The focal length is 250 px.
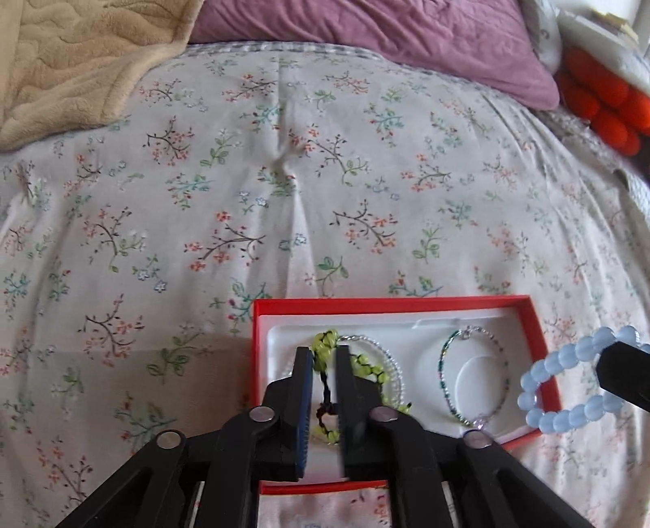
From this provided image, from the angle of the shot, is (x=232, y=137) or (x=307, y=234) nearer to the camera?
(x=307, y=234)

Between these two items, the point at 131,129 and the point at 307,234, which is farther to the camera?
the point at 131,129

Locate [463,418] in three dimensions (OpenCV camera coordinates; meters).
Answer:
(0.078, 0.083, 0.143)

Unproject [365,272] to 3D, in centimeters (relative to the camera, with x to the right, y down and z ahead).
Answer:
(3.0, 0.0, 22.1)

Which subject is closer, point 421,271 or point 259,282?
point 259,282

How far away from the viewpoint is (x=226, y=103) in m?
0.267

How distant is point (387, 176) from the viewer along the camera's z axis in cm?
27.8

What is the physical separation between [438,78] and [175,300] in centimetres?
46.8

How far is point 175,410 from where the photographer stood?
14.6 centimetres

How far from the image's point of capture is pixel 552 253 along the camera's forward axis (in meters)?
0.265

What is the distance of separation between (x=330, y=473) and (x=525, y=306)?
0.161 m

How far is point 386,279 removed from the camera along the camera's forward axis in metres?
0.221

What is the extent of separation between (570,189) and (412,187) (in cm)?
28.1

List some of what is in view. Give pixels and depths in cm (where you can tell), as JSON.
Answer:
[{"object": "floral sheet", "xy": [325, 195], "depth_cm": 25.2}, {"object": "clear beaded bracelet", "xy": [396, 377]}, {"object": "red box", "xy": [532, 325], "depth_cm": 16.4}, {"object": "green bracelet", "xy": [365, 370]}, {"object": "purple pillow", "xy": [386, 36], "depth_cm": 40.1}, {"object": "beige blanket", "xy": [81, 61]}]

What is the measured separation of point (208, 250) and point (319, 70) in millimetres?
268

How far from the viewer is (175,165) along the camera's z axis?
25.5cm

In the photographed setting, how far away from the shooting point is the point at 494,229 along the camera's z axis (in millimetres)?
264

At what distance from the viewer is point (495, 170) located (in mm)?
307
